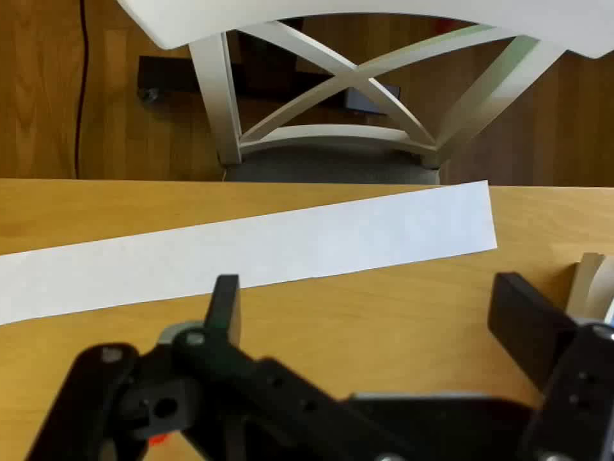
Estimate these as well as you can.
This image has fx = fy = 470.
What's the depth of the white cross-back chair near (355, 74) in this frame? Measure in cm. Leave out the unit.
55.8
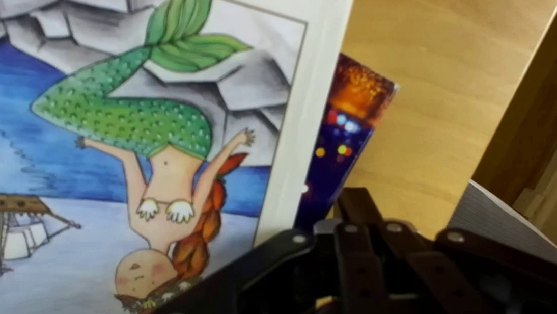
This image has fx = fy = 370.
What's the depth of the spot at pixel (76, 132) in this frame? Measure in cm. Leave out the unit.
11.8
